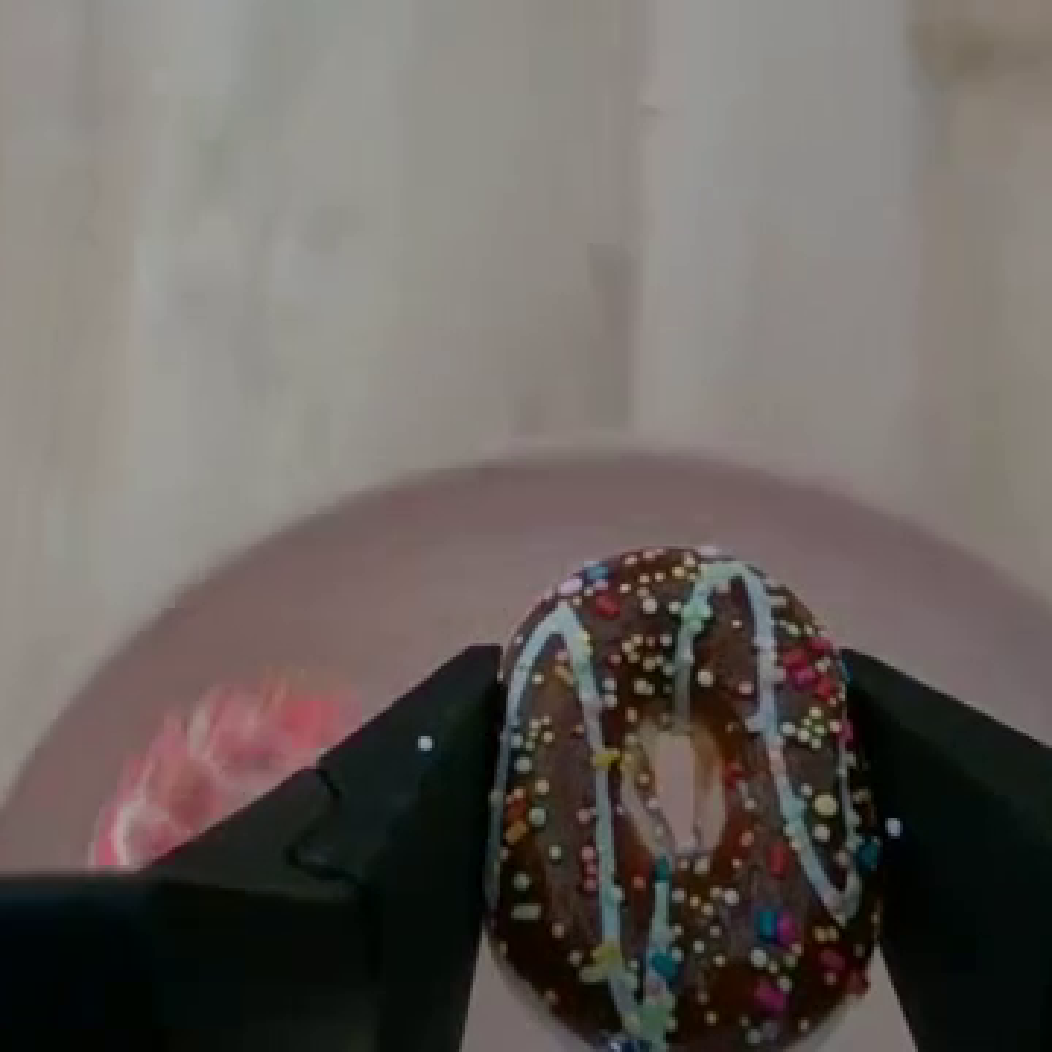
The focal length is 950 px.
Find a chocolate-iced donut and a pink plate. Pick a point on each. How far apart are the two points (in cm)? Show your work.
Chocolate-iced donut: at (685, 936), depth: about 7.8 cm
Pink plate: at (401, 580), depth: about 15.4 cm
Difference across the image: about 4.6 cm
Depth difference = 15.4 - 7.8 = 7.6 cm
Straight-line distance = sqrt(difference across the image^2 + depth difference^2) = sqrt(4.6^2 + 7.6^2) = 8.9 cm
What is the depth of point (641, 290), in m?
0.16
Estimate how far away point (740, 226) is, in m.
0.16
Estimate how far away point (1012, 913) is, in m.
0.07
